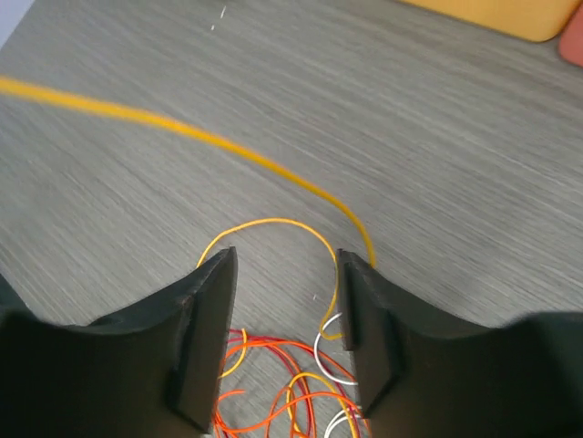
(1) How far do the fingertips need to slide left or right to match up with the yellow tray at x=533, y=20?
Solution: right by 16.2cm
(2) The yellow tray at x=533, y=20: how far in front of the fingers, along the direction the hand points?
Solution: approx. 17.0cm
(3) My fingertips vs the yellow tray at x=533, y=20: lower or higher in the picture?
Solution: lower
